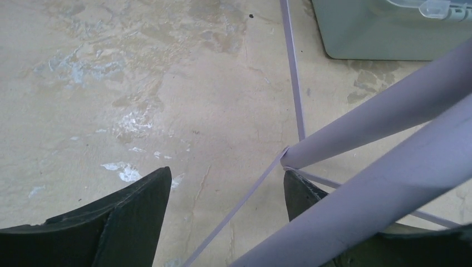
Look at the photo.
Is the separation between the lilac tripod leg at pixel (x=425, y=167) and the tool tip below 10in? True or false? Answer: true
